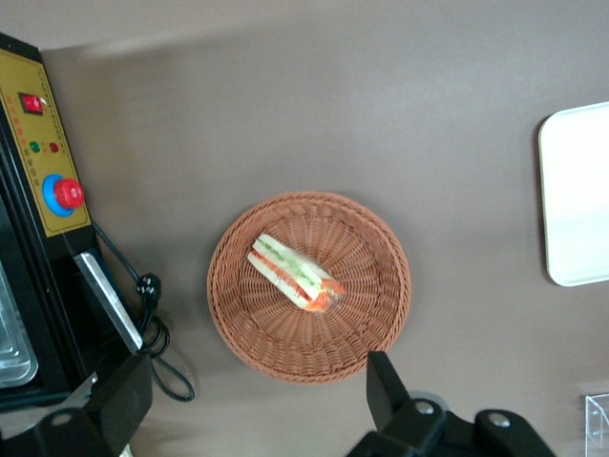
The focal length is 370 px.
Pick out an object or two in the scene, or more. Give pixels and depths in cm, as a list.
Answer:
- basket (381,243): 53.0 cm
- sandwich (296,272): 48.1 cm

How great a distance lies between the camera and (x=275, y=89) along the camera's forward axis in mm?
535

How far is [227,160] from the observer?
1.819 feet

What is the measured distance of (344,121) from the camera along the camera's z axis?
1.774ft

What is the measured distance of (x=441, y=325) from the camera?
595mm

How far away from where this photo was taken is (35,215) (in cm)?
45.1

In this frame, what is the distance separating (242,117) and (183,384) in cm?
45.2

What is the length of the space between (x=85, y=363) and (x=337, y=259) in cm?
37.1

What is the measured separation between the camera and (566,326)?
59.1cm

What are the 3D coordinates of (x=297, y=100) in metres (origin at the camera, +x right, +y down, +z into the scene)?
(-0.010, -0.185, 0.537)

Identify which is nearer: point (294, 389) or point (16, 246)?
point (16, 246)

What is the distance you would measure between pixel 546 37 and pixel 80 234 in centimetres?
71.5

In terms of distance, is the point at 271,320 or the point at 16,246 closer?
the point at 16,246

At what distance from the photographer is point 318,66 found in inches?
20.78

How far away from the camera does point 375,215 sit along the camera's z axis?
0.512 m

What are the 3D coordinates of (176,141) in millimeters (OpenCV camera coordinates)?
(-191, -129, 552)

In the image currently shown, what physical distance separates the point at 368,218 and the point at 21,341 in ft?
1.547

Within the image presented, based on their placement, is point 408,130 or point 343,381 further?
point 343,381
